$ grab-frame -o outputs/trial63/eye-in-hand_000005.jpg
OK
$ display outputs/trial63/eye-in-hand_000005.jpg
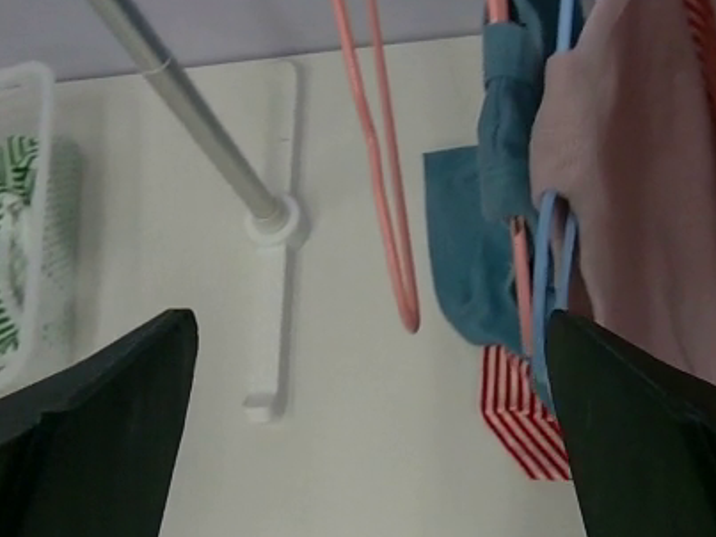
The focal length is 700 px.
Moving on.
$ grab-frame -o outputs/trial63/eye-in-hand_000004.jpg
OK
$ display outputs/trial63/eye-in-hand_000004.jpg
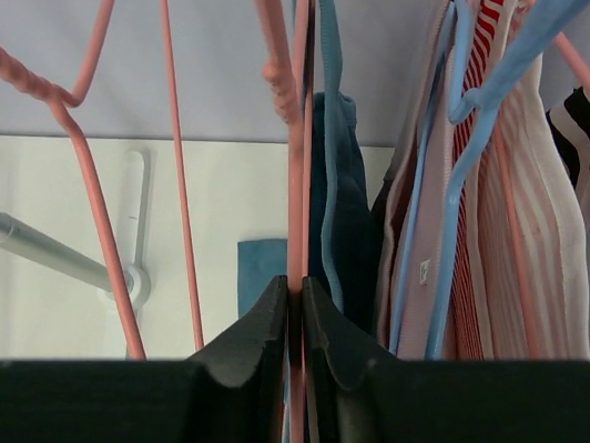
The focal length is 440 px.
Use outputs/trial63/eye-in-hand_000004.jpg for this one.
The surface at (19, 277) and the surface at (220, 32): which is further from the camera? The surface at (19, 277)
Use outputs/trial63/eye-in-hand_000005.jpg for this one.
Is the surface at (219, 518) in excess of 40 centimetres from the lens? Yes
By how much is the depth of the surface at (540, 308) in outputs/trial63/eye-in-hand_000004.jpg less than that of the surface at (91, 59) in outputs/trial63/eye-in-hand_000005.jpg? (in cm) 60.0 centimetres
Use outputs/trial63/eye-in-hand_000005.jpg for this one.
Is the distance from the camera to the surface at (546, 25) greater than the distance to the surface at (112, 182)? No
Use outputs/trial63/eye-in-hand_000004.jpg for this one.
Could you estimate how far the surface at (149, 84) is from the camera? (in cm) Approximately 49.6 centimetres
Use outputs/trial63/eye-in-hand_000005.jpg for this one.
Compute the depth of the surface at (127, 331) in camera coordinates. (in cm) Approximately 67.1 centimetres
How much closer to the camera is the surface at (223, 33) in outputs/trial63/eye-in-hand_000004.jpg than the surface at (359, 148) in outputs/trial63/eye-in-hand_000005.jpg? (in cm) 27.0 centimetres
